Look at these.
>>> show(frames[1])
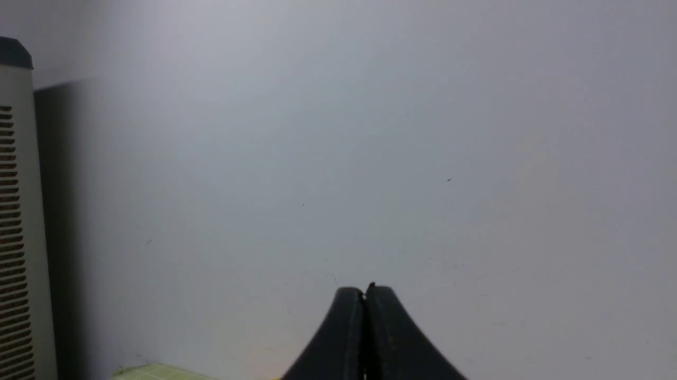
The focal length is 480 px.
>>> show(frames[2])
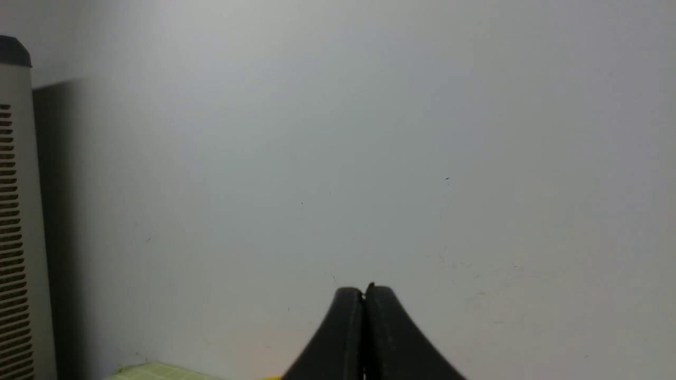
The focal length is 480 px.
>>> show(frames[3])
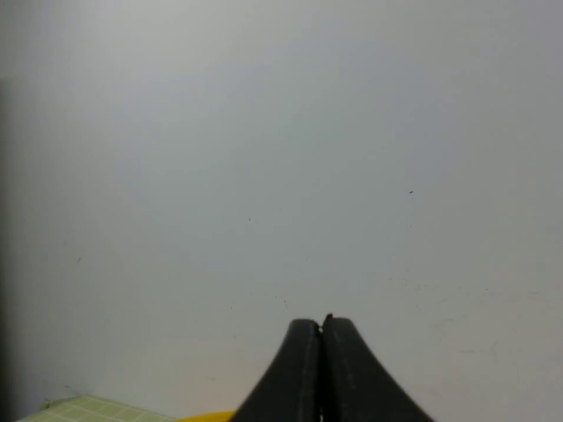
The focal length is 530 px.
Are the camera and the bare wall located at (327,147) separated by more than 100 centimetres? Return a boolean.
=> False
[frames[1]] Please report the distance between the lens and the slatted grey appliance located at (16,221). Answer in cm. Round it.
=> Roughly 96 centimetres.
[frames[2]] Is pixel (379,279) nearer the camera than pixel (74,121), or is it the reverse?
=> Pixel (379,279).
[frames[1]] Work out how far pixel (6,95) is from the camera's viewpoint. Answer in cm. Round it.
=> Roughly 92 centimetres.
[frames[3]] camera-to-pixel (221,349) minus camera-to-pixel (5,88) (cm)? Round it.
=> Roughly -13 centimetres.
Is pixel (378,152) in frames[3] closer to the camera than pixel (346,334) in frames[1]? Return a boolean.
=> False
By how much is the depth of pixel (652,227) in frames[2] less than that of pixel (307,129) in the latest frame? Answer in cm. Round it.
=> 16 centimetres.
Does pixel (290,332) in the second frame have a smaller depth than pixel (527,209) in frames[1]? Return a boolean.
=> False
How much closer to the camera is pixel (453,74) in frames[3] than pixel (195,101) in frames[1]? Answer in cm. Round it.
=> 24 centimetres.
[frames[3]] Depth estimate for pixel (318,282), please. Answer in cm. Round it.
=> Roughly 71 centimetres.
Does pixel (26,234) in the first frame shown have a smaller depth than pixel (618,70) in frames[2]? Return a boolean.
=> False
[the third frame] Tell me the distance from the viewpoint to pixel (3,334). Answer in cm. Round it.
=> Roughly 112 centimetres.
